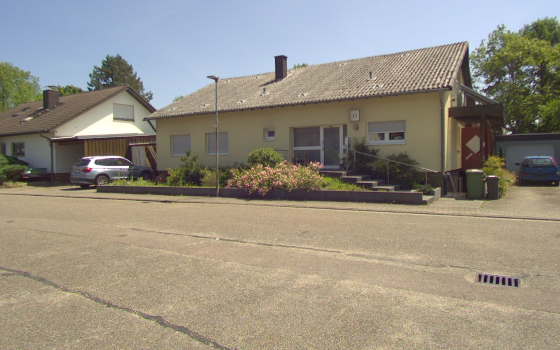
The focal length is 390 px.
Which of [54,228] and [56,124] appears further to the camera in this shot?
[56,124]

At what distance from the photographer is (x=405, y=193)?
14.6 m

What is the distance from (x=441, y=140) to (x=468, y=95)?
428 cm

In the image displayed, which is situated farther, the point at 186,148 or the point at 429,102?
the point at 186,148

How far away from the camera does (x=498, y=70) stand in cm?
4686

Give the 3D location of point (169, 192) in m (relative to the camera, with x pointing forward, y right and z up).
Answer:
(16.59, -4.78, -0.71)

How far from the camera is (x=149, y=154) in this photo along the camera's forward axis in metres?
26.2

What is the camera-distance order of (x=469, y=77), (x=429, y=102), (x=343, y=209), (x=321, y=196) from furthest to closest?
(x=469, y=77)
(x=429, y=102)
(x=321, y=196)
(x=343, y=209)

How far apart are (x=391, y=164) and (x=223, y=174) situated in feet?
26.0

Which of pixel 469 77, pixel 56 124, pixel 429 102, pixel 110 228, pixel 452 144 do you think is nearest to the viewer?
pixel 110 228

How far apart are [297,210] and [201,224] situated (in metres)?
3.87

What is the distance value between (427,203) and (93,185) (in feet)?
53.1

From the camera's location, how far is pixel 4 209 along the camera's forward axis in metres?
13.6

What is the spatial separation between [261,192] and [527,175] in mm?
13960

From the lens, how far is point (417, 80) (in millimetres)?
16775

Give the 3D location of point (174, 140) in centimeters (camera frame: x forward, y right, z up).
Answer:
(2284, -632, 202)

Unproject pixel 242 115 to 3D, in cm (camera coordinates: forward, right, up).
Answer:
(2001, -195, 304)

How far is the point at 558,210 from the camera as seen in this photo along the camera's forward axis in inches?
491

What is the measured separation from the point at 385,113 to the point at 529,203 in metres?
6.13

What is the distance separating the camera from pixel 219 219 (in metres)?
10.6

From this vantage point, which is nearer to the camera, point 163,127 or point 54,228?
point 54,228

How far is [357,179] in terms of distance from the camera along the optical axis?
1549 cm

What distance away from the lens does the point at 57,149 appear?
24472 millimetres
